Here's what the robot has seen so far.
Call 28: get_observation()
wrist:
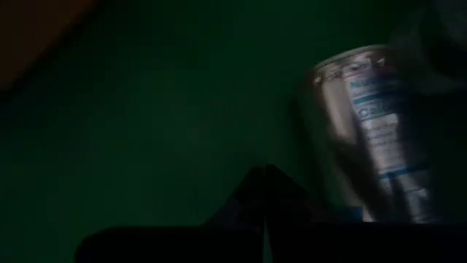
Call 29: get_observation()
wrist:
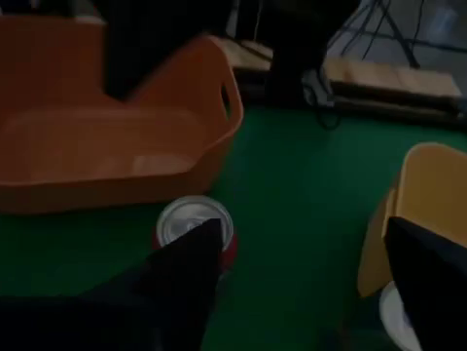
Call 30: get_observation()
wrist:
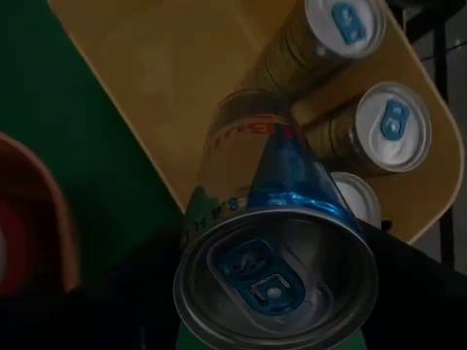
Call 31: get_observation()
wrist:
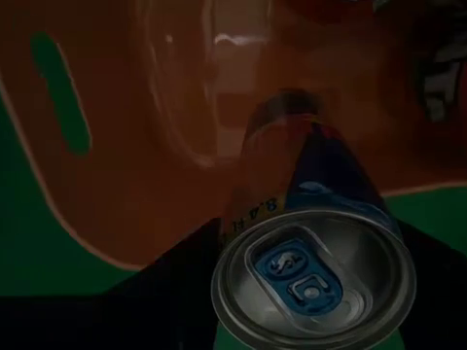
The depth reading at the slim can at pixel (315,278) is eighty millimetres.
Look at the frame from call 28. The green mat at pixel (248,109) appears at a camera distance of one hundred fifty-three millimetres.
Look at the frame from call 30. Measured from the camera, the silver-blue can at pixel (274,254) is seventy-nine millimetres away.
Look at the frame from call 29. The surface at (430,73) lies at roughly six hundred thirty-four millimetres from the camera.
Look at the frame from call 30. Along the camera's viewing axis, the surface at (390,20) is two hundred nine millimetres out.
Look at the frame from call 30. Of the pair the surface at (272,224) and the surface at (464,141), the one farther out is the surface at (464,141).
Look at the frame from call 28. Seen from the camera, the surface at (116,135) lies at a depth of one hundred fifty-nine millimetres.
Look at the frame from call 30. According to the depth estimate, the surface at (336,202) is eighty-one millimetres from the camera.
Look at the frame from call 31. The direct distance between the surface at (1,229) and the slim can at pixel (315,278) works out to three hundred thirty-three millimetres.
